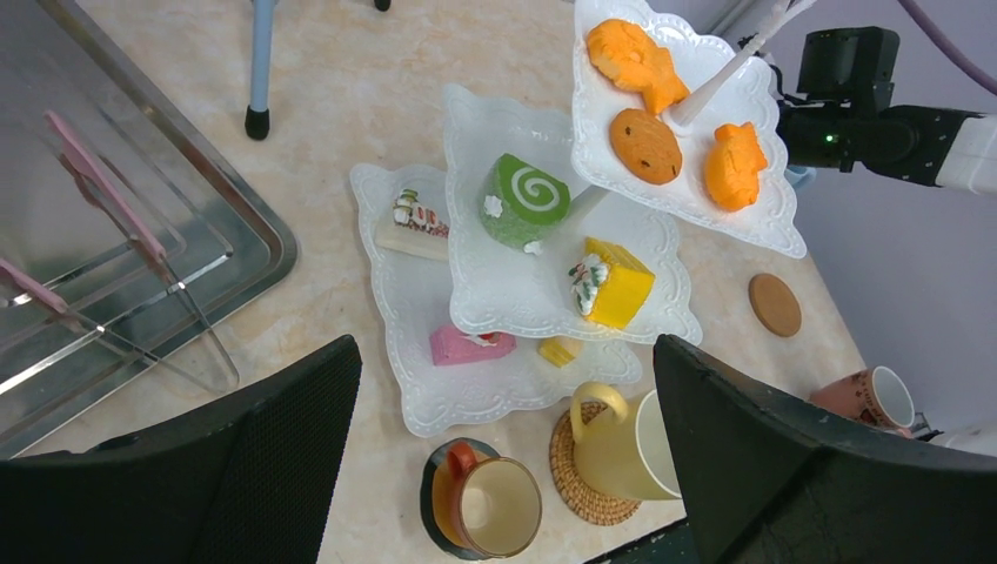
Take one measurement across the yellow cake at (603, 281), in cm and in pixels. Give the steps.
Real size ≈ 5.2 cm
Endpoints: (574, 267), (643, 302)
Apparent size = √((643 - 574)² + (302 - 267)²) = 77 px
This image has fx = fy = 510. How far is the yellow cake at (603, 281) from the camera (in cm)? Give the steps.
Distance = focal length × real size / apparent size = 510 × 5.2 / 77 = 34.4 cm
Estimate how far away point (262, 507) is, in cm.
8.9
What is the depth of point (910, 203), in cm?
71.8
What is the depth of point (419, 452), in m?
0.397
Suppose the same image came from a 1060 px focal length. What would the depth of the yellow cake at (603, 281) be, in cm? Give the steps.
Distance = focal length × real size / apparent size = 1060 × 5.2 / 77 = 71.6 cm
